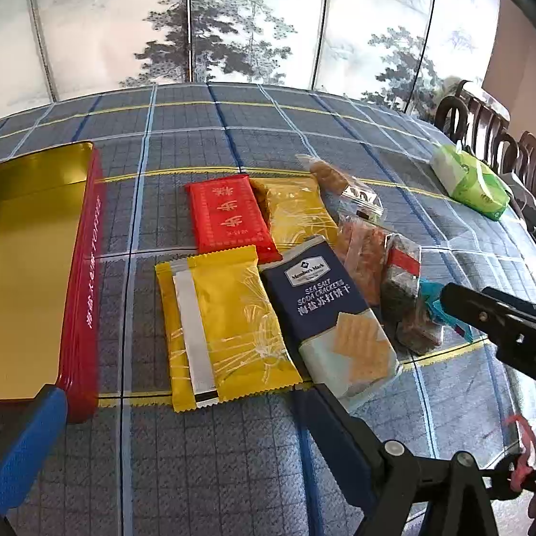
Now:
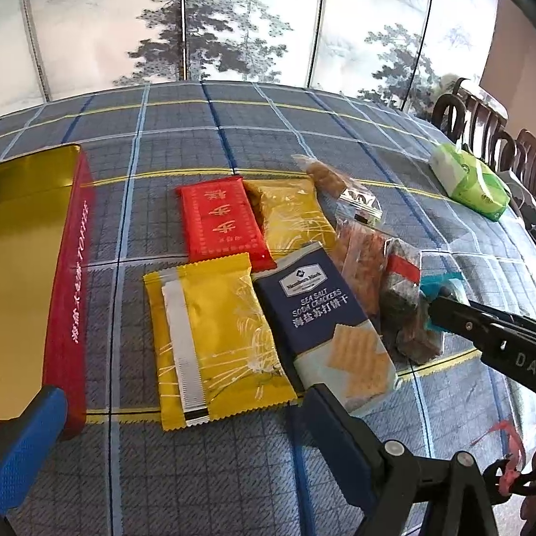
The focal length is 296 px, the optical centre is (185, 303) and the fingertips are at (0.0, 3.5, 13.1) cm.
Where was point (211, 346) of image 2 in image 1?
[220, 331]
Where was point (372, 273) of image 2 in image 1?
[373, 267]
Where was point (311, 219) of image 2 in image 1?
[315, 215]
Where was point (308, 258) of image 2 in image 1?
[312, 250]
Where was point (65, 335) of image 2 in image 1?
[80, 322]
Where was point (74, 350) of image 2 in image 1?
[88, 336]
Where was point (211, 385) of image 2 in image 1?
[220, 369]
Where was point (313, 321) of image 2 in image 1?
[317, 310]
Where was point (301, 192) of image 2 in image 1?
[305, 190]
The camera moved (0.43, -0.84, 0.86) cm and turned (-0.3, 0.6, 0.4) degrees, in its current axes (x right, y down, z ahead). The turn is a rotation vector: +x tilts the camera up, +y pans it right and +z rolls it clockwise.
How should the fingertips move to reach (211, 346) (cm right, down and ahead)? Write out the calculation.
In image 1: (220, 331)
Lens distortion: small
Corrected for the turn = (220, 331) rotated by (0.3, -0.6, -0.4) degrees = (217, 329)
Parallax in y = 329 - 346 = -17 px
Pixels from centre = 329 - 303 = 26 px
Depth = (focal length × move down - pixels from centre × move ahead) / parallax = (296 × (-0.84) - 26 × 0.86) / (-17) = (-248.64 - 22.36) / (-17) = -271 / (-17) = 15.9 cm
Right of the camera = (x - centre x) × depth / focal length = (211 - 185) × 15.9 / 296 = 1.4 cm
Down from the camera = (y - centre y) × depth / focal length = (346 - 303) × 15.9 / 296 = 2.3 cm
Offset = (right, down, depth) - fingertips = (1.4, 2.3, 15.9) - (0.0, 3.5, 13.1) = (1.4, -1.2, 2.8) cm
Between the fingers? no
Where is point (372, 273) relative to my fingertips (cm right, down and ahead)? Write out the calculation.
In image 1: (373, 267)
Lens distortion: too large to triangulate
Estimated depth ≈ 17.9 cm
Right of the camera ≈ 13.3 cm
Down from the camera ≈ -2.1 cm
Offset = (right, down, depth) - fingertips = (13.3, -2.1, 17.9) - (0.0, 3.5, 13.1) = (13.3, -5.6, 4.8) cm
Between the fingers? no
